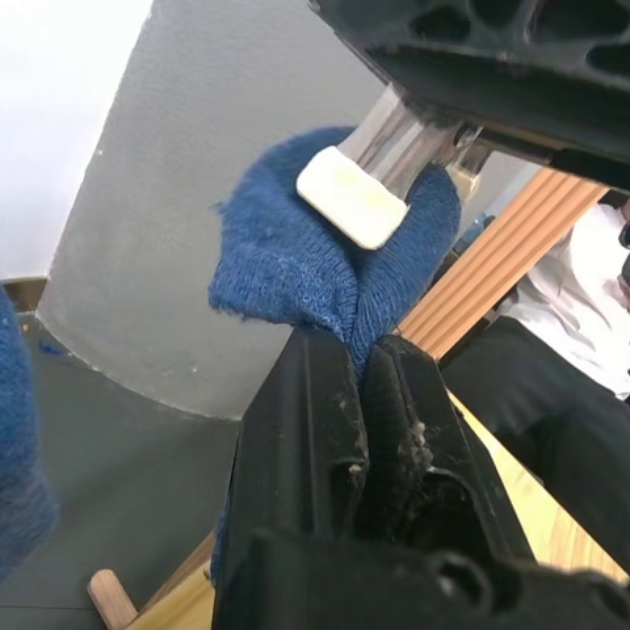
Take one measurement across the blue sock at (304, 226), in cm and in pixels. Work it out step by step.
Physical span ~ 4.6 cm
Edge pixels: (233, 193), (428, 284)
Apparent span = sqrt((428 - 233)**2 + (284 - 193)**2) = 215 px
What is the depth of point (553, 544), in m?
0.418
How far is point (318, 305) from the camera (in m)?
0.093
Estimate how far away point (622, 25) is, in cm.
6.3
